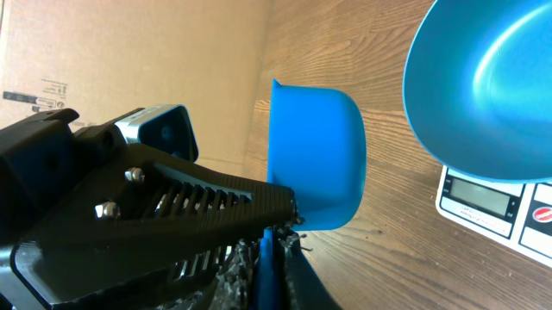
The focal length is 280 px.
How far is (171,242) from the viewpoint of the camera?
0.274 feet

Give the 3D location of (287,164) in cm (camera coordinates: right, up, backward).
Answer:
(0.6, -0.4, -11.5)

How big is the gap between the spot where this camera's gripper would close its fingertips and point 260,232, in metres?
0.009

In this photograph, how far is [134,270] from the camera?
0.08 metres

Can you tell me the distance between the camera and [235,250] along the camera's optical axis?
8.3 centimetres

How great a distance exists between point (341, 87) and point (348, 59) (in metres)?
0.05

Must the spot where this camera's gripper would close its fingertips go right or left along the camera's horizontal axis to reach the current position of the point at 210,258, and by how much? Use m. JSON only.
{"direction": "left", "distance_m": 0.023}

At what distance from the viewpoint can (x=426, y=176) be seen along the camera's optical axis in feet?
1.08

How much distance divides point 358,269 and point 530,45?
33.2 cm

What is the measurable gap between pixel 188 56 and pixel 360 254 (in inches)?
27.25

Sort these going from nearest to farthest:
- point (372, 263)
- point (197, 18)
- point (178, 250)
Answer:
1. point (178, 250)
2. point (372, 263)
3. point (197, 18)

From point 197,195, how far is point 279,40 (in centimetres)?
77.0

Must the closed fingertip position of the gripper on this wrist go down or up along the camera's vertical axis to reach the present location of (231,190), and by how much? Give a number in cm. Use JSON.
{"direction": "up", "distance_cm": 2.1}

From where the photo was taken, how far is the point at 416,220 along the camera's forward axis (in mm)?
337

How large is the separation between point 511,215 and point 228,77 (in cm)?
77.5

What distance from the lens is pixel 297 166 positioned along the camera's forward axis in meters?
0.12

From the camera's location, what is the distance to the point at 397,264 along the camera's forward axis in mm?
353

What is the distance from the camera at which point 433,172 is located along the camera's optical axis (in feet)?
1.06

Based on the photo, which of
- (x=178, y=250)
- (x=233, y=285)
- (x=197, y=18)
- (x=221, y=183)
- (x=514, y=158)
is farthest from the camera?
(x=197, y=18)

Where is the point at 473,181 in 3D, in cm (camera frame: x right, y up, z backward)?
(19.1, -2.6, -26.4)

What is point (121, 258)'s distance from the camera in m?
0.08

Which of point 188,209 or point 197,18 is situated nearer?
point 188,209

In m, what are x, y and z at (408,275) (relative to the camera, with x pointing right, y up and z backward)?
(0.163, -0.147, -0.336)

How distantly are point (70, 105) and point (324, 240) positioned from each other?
2.354 feet

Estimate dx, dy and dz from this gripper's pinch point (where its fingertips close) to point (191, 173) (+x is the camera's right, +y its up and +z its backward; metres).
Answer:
(-0.032, 0.027, -0.016)

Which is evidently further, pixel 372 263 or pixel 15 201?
pixel 372 263
